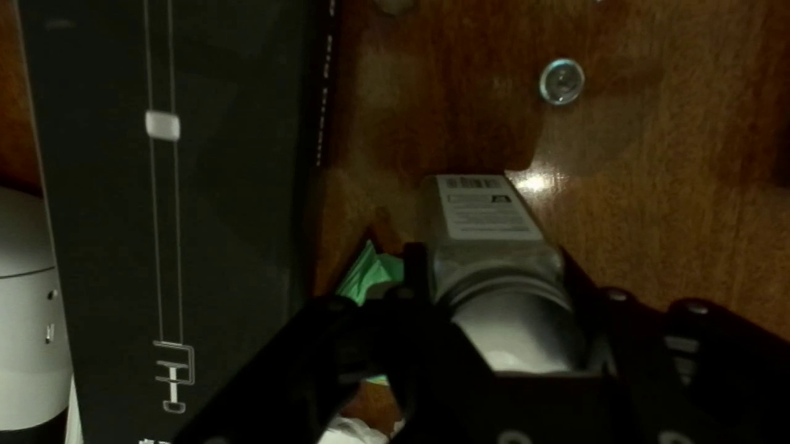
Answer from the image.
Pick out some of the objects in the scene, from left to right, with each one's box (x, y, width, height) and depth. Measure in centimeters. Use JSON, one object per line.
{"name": "white cylindrical container", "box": [0, 188, 72, 244], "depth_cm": 18.1}
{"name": "black box", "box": [19, 0, 317, 444], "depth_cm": 14.5}

